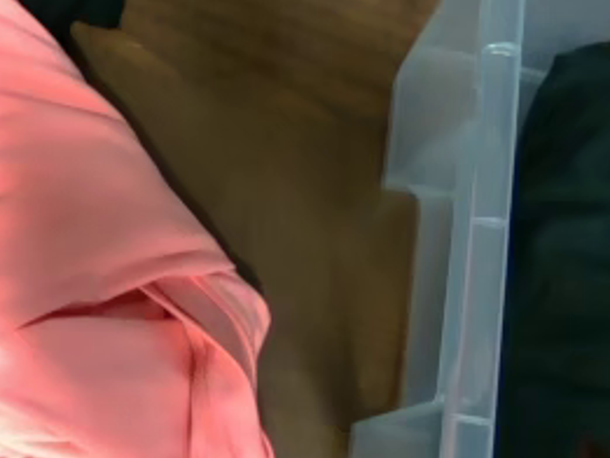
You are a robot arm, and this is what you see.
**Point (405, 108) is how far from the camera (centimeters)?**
Point (405, 108) sits about 34.0 cm away.

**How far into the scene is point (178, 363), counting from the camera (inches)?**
That's 10.4 in.

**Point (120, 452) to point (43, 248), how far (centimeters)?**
7.1 cm or so.

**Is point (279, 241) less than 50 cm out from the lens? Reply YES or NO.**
YES

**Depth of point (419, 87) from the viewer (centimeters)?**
Looks like 32.0 cm.

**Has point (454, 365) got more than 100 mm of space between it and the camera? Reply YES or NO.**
YES

